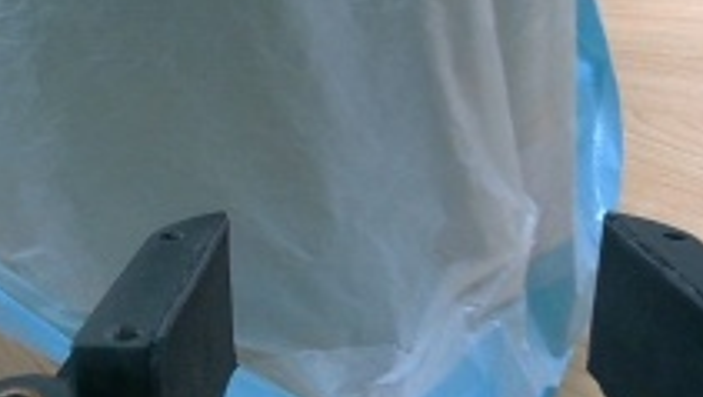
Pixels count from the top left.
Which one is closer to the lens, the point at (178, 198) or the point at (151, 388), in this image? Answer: the point at (151, 388)
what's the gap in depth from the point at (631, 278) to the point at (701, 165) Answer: 18.2 cm
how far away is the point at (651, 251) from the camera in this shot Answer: 8.9 cm
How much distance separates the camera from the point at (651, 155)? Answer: 28.7 cm
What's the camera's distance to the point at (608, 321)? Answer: 9.7 cm
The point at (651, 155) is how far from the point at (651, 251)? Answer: 21.5 cm
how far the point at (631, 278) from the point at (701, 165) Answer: 20.7 cm
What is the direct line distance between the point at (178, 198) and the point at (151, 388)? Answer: 6.9 cm
